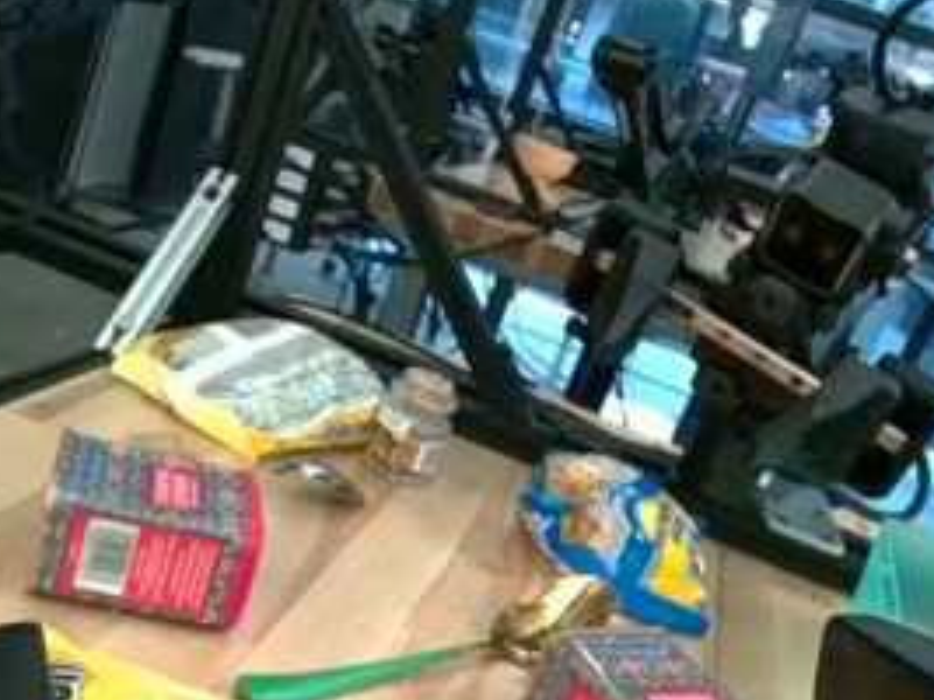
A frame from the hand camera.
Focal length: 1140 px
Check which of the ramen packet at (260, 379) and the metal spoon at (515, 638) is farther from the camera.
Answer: the ramen packet
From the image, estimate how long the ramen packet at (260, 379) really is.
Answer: 130 mm
